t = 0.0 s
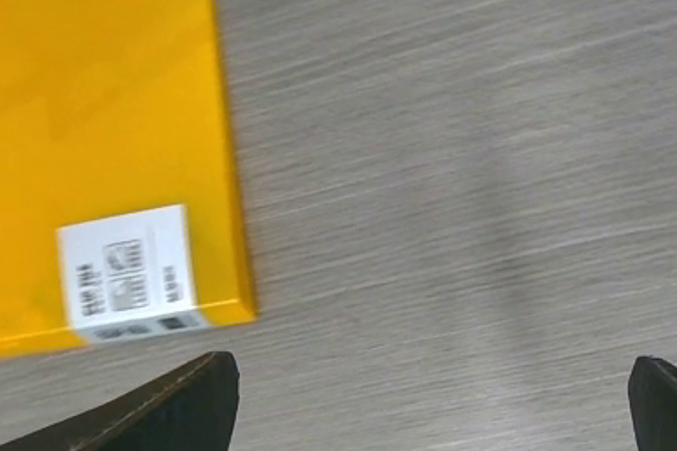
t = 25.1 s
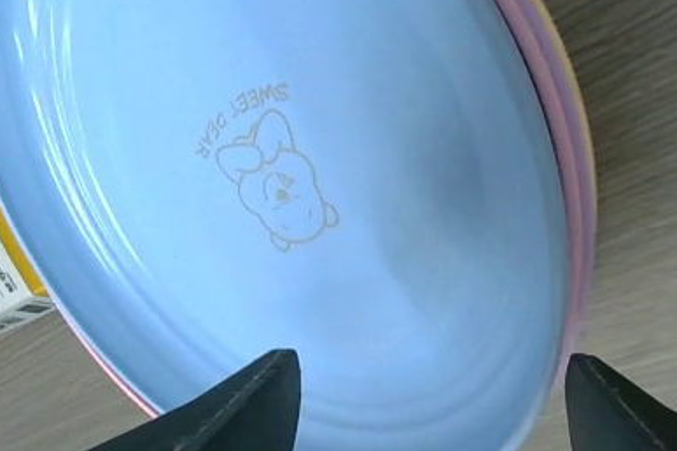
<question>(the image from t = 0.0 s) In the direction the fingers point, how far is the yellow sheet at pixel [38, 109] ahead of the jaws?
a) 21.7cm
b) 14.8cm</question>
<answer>a</answer>
